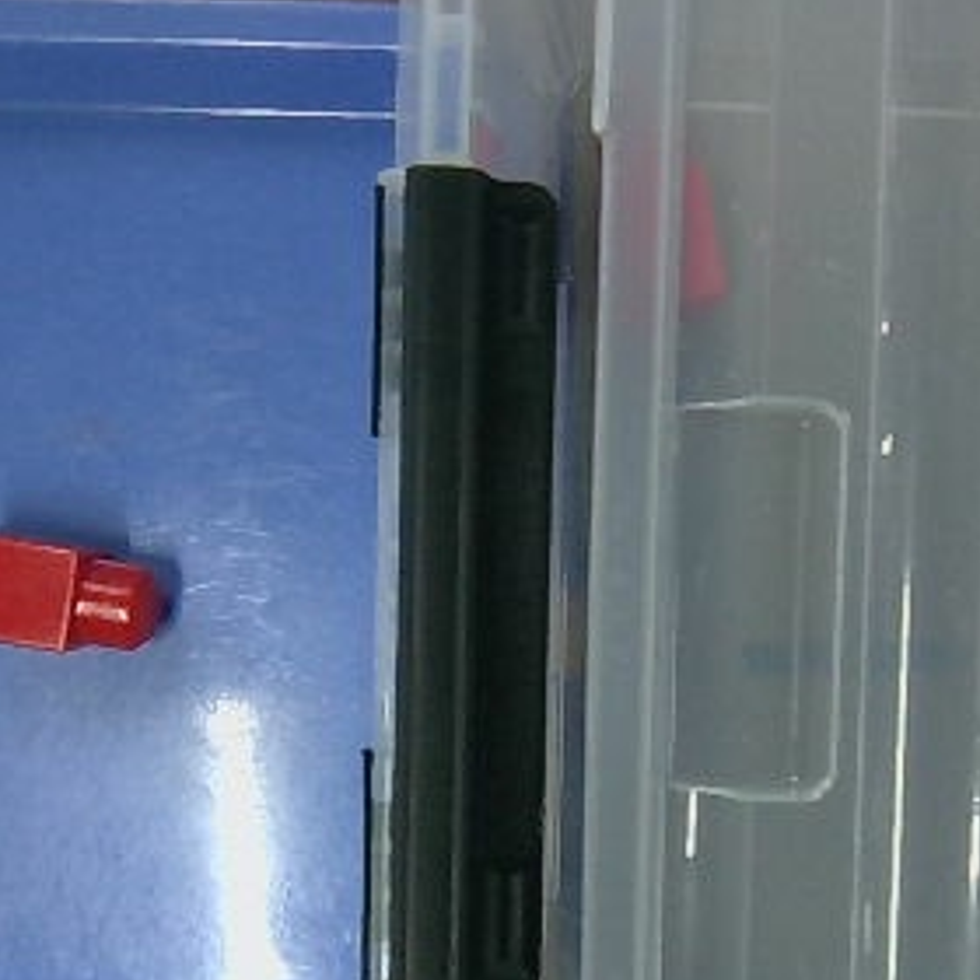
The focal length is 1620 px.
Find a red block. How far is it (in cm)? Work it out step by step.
Pixel: (47, 596)
Endpoints: (46, 650), (63, 547)
Size in the image = sqrt((63 - 46)**2 + (650 - 547)**2) = 104 px
True size ~ 3.1 cm
Depth = focal length * true size / size in the image = 1620 * 3.1 / 104 = 48.3 cm
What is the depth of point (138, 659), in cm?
51.3
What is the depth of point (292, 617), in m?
0.513
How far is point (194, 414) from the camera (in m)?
0.509
